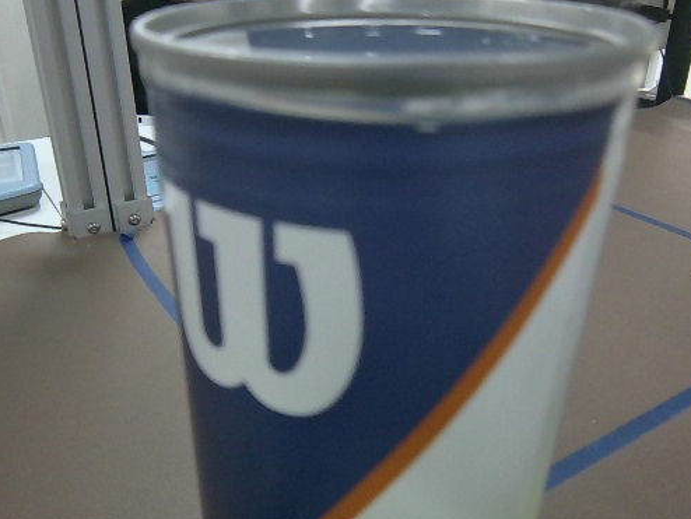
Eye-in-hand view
measured depth of the spot at 343,256 - 78 mm
camera distance difference the spot at 0,160 vs the spot at 60,17 - 482 mm
depth at the spot at 563,168 - 91 mm
est. distance the spot at 563,168 to the spot at 434,505 - 52 mm
